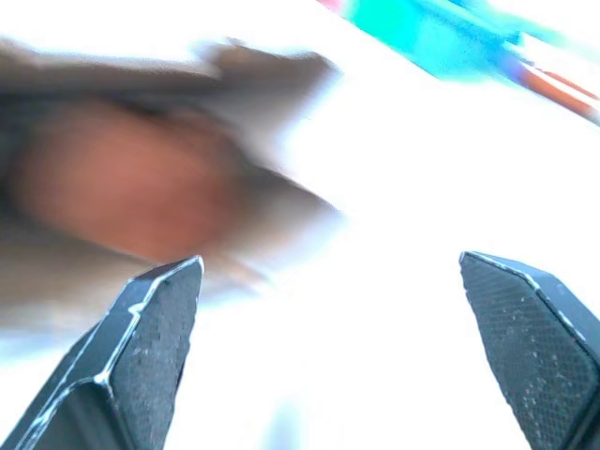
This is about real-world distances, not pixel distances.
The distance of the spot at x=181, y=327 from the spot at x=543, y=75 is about 23.2 in.
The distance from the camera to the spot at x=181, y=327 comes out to 3.4 in.
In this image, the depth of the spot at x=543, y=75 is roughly 19.4 in.
